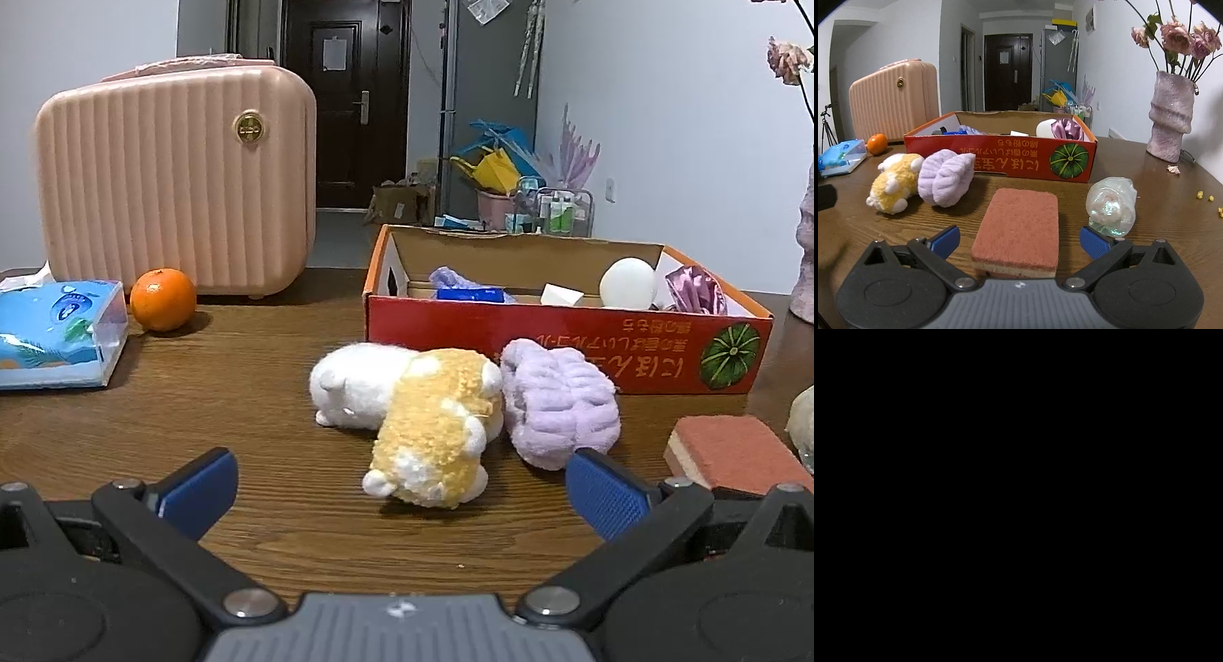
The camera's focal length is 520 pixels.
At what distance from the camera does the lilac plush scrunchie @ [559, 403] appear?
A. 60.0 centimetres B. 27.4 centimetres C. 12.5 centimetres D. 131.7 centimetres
B

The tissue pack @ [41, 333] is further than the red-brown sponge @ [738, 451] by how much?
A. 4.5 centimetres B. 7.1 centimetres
B

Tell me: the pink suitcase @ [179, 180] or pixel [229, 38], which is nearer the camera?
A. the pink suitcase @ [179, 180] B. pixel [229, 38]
A

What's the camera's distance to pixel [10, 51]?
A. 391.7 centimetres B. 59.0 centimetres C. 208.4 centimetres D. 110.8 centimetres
C

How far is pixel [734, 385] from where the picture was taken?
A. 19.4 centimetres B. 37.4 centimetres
B

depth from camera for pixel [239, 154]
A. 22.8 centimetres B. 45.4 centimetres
B

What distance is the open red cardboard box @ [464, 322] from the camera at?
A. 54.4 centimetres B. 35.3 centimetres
B

